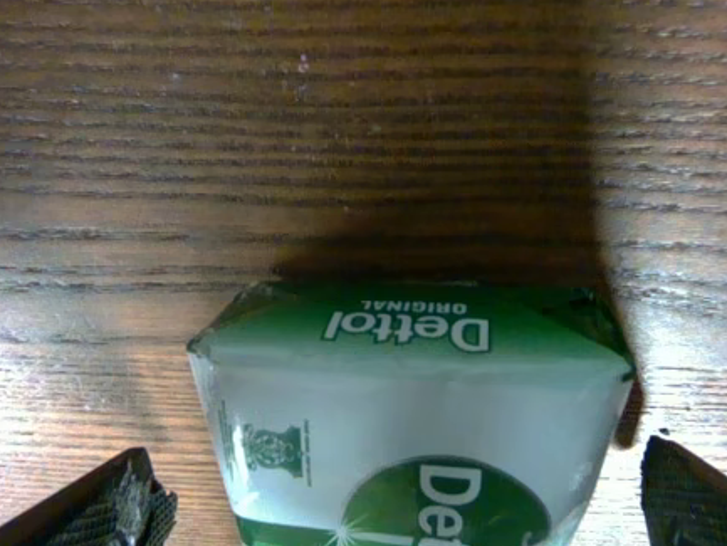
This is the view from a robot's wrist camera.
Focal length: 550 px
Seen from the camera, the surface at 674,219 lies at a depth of 8 centimeters.
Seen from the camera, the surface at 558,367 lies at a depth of 6 centimeters.
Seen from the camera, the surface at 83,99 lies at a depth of 8 centimeters.
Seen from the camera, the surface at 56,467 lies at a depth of 11 centimeters.
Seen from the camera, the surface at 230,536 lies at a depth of 12 centimeters.
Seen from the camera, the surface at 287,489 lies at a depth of 7 centimeters.
